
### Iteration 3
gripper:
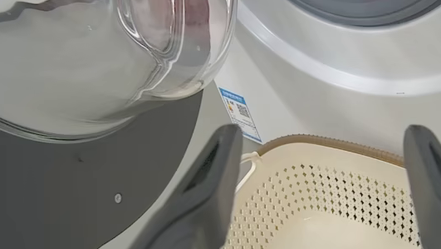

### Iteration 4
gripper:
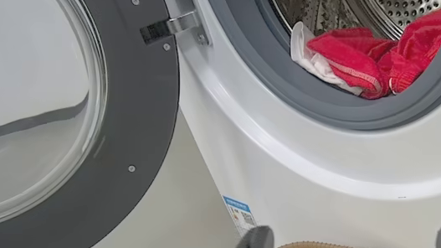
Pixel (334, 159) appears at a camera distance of 50.8 centimetres.
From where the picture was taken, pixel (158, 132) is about 58.3 centimetres away.
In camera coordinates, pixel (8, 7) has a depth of 53.7 centimetres.
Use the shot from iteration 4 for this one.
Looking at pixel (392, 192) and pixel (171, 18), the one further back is pixel (171, 18).
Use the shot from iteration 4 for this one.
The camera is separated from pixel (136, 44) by 56.4 centimetres.
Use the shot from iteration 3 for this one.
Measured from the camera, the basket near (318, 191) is 56.9 centimetres away.
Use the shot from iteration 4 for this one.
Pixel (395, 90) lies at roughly 43.8 centimetres from the camera.
